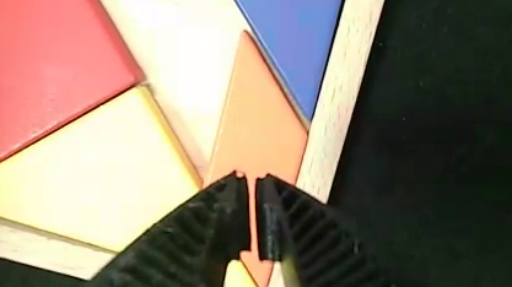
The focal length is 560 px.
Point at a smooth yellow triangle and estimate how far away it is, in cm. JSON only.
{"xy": [109, 173], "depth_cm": 16.7}
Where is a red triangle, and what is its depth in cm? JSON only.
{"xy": [47, 57], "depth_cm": 16.2}
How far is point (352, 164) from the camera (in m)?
0.165
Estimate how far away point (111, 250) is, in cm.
17.2
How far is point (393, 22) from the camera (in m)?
0.159
